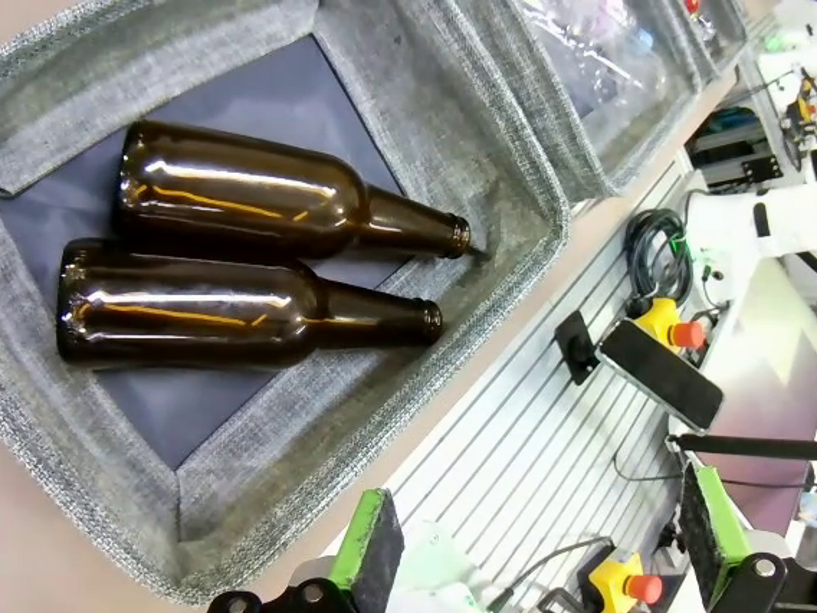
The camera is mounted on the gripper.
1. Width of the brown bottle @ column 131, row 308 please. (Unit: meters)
Just about 0.044m.
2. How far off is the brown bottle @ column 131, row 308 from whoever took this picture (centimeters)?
Depth: 17.9cm.
